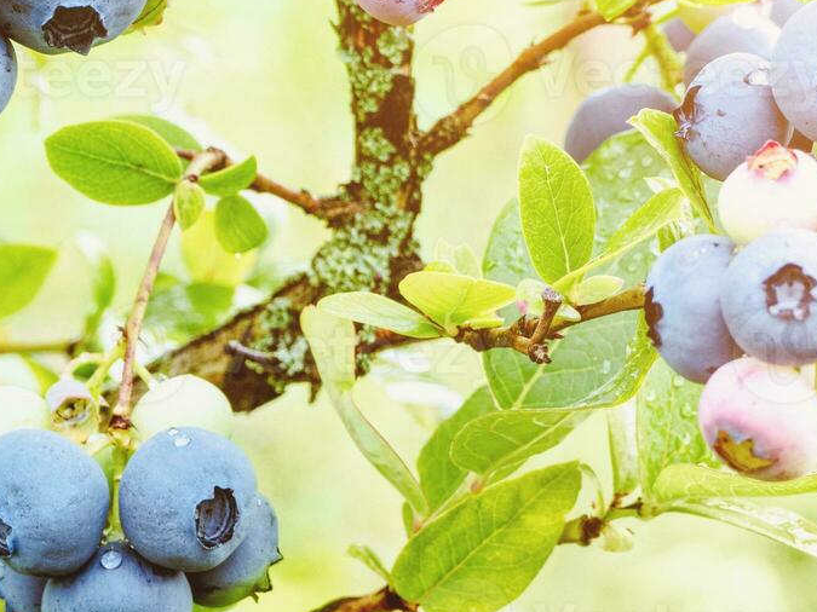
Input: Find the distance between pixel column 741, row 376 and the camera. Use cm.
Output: Approximately 18.4 centimetres.
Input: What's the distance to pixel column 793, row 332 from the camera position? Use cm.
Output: I'd say 17.8 centimetres.
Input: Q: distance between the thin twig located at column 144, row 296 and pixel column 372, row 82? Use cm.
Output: Looks like 4.7 centimetres.
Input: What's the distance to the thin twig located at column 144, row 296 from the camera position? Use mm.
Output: The camera is 226 millimetres from the thin twig located at column 144, row 296.
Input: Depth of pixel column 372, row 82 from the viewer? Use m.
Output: I'd say 0.258 metres.
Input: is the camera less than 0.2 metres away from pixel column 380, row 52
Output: no
